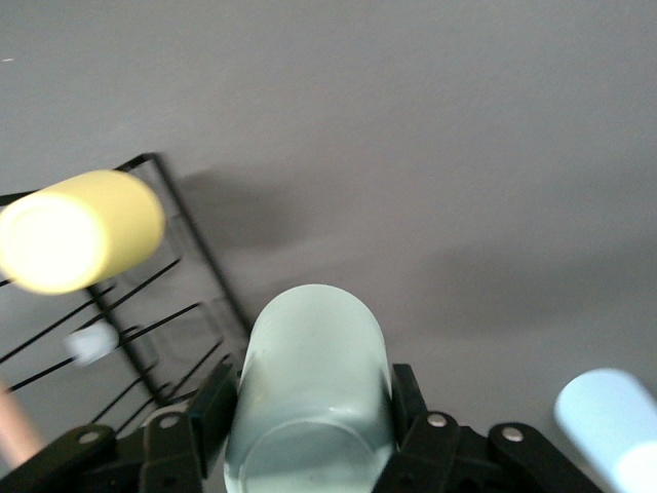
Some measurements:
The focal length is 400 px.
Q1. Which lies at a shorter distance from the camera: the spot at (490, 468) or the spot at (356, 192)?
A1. spot at (490, 468)

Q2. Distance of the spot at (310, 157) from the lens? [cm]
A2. 34.1

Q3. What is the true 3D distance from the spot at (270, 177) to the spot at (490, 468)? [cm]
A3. 29.1

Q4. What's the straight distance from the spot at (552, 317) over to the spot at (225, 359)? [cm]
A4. 31.1

